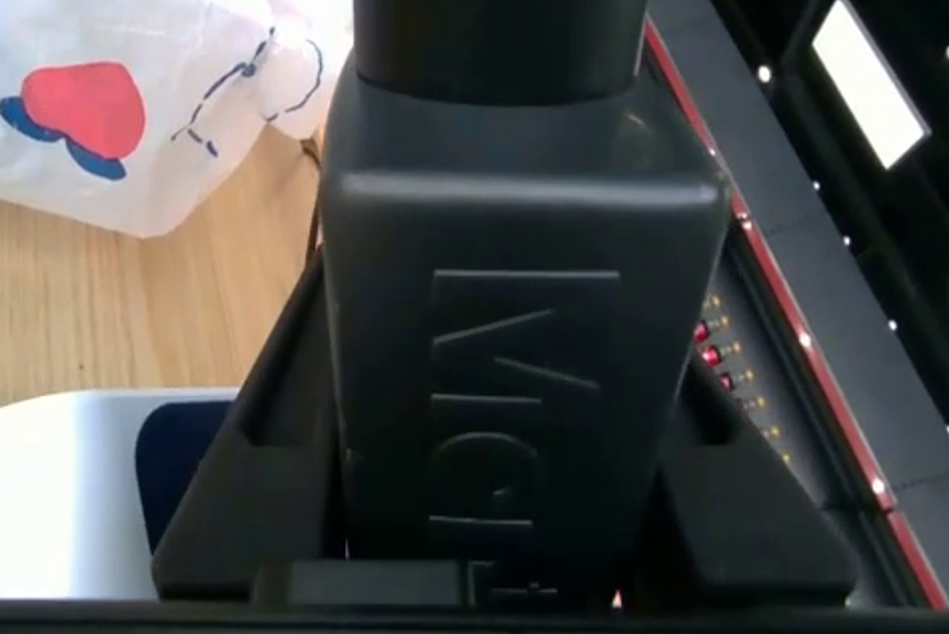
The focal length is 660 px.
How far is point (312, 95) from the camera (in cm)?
22.8
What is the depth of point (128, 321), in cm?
20.6
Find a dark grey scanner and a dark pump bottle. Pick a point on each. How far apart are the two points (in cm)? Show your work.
Dark grey scanner: pixel (486, 455), depth ≈ 6.7 cm
Dark pump bottle: pixel (526, 195), depth ≈ 5.2 cm
Gap in the image plane ≈ 2.5 cm
Depth gap = 6.7 - 5.2 = 1.5 cm
Distance = √(gap in the image plane² + depth gap²) = √(2.5² + 1.5²) = 2.9 cm
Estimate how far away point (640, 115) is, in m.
0.06
